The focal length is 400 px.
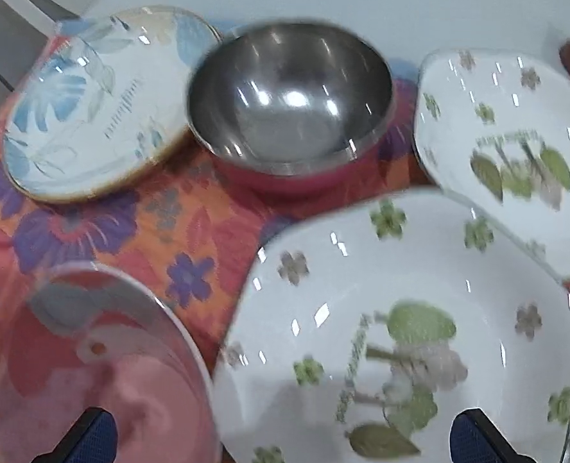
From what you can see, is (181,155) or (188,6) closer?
(181,155)

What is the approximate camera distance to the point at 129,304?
0.583 feet

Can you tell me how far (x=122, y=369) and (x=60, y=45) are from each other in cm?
35.3

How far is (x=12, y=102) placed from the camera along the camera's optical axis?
32.6cm

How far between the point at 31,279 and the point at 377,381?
0.822 feet

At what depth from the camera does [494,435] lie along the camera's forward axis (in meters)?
0.082

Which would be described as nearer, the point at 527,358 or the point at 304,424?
the point at 527,358

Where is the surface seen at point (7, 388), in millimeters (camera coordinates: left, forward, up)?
(155, 166, -80)

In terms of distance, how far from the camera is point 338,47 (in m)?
0.228

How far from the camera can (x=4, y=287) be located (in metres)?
0.251

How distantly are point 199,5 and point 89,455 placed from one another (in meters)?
0.403

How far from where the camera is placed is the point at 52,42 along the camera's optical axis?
0.353 m

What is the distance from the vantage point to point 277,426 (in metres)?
0.190

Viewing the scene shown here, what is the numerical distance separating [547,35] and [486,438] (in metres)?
0.426

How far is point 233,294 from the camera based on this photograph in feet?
0.765

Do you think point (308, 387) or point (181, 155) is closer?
point (308, 387)

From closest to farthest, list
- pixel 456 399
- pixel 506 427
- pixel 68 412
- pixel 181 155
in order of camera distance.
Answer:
pixel 506 427 < pixel 456 399 < pixel 68 412 < pixel 181 155

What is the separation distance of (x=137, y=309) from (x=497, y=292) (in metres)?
0.185

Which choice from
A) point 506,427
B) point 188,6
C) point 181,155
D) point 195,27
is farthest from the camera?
point 188,6

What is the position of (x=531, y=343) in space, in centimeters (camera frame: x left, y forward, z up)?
(-12.5, 16.6, -5.1)

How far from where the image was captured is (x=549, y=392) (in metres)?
0.146

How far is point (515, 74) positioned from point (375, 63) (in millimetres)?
140

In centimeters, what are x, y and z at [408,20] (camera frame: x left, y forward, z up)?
(-11.4, 32.3, 20.3)
